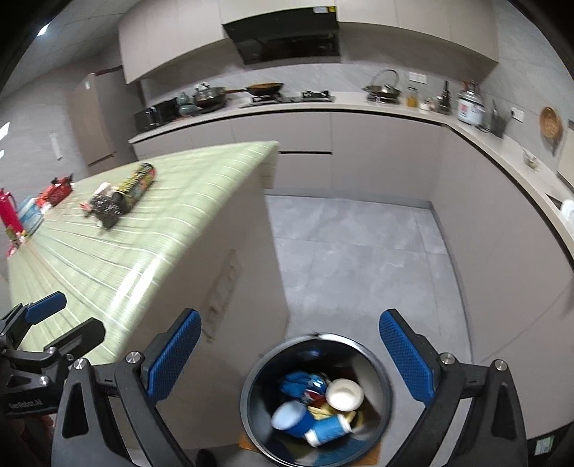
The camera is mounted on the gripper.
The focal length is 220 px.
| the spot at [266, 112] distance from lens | 4.6 feet |
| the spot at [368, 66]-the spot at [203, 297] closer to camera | The spot at [203, 297] |
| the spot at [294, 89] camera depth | 5.5 feet |
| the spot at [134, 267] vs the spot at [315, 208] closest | The spot at [134, 267] |
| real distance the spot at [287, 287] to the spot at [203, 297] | 3.0 feet |
